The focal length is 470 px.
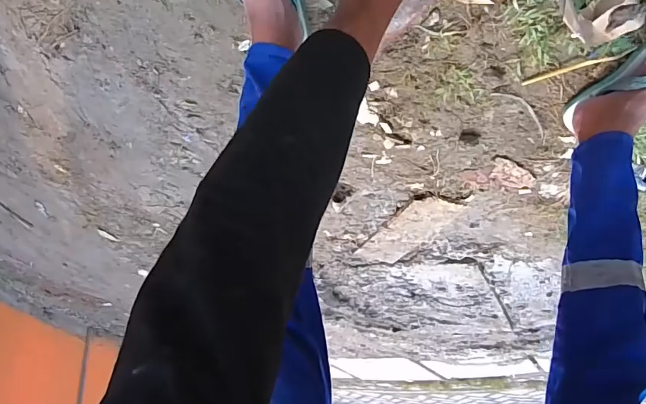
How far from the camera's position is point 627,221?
0.49 meters

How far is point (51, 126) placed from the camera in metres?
1.14

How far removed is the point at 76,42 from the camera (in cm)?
83.3

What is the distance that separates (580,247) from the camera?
502 mm

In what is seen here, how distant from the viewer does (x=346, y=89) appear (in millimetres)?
343

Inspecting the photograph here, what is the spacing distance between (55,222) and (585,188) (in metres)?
1.85

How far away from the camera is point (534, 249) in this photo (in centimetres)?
119.6

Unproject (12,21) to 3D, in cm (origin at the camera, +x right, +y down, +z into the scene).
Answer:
(-71.6, -36.2, 81.7)

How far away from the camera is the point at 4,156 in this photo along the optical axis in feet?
4.34

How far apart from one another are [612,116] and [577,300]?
277mm

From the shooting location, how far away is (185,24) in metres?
0.72

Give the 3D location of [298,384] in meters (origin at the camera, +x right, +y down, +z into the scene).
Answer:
(-0.029, 0.186, 0.450)

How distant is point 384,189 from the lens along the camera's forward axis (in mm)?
1040

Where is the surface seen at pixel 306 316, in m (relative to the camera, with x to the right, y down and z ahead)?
(-0.021, 0.129, 0.514)
